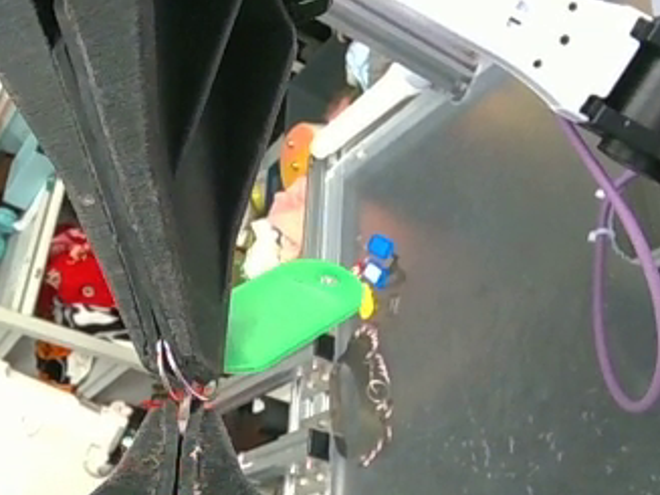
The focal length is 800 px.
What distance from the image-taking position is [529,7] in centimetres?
48.0

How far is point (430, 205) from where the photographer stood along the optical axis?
0.857 m

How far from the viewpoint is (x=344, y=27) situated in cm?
82.0

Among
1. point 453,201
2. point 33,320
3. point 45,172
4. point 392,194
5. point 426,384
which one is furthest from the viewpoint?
point 45,172

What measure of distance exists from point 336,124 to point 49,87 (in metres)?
0.944

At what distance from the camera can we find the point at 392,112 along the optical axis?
98.0 centimetres

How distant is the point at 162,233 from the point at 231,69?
4.8 cm

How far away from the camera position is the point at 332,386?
87.2 centimetres

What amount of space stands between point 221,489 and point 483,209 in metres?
0.708

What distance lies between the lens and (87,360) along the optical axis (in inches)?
82.35

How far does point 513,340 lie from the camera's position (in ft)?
2.250

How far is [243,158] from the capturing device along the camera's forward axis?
161 millimetres

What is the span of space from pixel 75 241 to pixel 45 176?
0.237m

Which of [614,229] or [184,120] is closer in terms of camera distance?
[184,120]

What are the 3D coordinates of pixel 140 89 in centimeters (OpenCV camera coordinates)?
(-3.0, -2.5, 12.5)

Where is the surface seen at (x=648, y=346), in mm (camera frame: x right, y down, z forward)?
(220, 70, 580)

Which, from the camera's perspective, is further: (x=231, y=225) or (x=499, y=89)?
(x=499, y=89)
